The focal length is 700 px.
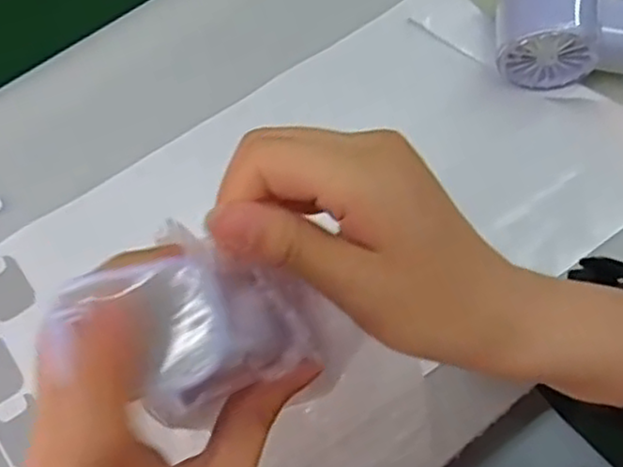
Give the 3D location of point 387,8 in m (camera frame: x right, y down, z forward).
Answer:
(0.050, -0.140, 0.450)

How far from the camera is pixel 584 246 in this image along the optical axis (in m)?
0.386

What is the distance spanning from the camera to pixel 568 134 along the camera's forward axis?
40.5 cm

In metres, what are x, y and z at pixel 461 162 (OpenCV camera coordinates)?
(0.094, -0.043, 0.433)

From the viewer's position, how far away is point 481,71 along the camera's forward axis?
0.430 m

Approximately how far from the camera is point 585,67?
400mm

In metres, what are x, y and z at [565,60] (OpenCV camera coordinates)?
(0.147, -0.098, 0.400)

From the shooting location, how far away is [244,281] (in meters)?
0.220

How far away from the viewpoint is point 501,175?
42.2 centimetres

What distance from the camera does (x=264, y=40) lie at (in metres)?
0.473

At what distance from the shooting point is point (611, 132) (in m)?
0.392

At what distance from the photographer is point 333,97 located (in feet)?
1.410

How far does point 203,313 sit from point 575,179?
29.8cm

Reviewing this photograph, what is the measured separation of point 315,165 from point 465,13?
0.276 meters
